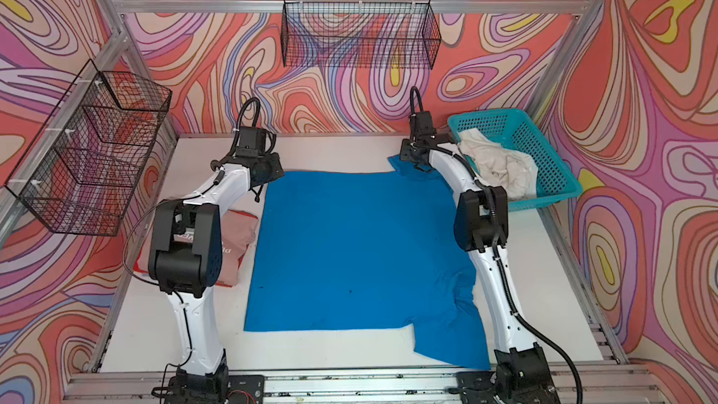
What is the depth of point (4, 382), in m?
0.611
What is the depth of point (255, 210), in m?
1.040
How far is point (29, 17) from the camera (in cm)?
68.3
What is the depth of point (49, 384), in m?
0.707
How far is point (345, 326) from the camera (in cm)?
83.8
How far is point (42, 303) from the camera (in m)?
0.704
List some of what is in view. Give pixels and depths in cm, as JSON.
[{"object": "aluminium corner frame post", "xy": [141, 58], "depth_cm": 103.0}, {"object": "aluminium horizontal frame bar", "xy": [281, 5], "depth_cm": 89.5}]
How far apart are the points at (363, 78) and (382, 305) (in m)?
0.661
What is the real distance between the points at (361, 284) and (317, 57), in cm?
64.8
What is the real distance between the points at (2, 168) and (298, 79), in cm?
73.6
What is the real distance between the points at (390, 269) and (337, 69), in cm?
60.4
